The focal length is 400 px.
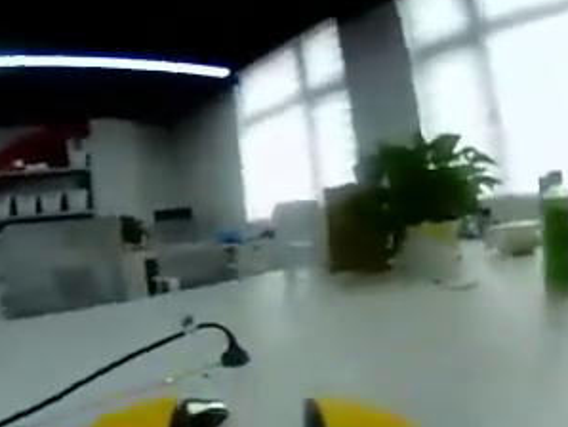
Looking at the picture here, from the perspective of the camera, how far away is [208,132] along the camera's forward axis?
207.11 inches

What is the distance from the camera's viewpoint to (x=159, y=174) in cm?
531.1

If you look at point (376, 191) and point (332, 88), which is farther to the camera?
point (332, 88)

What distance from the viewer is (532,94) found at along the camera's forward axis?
2.038 metres

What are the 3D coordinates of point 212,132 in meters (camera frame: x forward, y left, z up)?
(5.147, 0.938, 1.081)

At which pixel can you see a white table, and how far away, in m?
(467, 384), 0.331 m

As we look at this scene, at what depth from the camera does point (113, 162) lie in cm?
493.4

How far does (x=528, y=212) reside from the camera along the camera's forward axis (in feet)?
6.954

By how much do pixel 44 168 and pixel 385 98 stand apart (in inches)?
156.78

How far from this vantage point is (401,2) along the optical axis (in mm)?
2716

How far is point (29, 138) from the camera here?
14.049 ft

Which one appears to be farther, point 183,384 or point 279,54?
point 279,54

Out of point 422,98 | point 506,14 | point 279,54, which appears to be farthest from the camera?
point 279,54

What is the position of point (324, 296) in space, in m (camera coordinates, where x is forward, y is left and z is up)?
(0.830, -0.088, -0.175)

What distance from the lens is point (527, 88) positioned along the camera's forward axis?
6.776 feet

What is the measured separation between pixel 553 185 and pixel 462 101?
2154 millimetres

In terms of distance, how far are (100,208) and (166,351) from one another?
4676 millimetres

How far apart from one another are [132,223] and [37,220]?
7.159ft
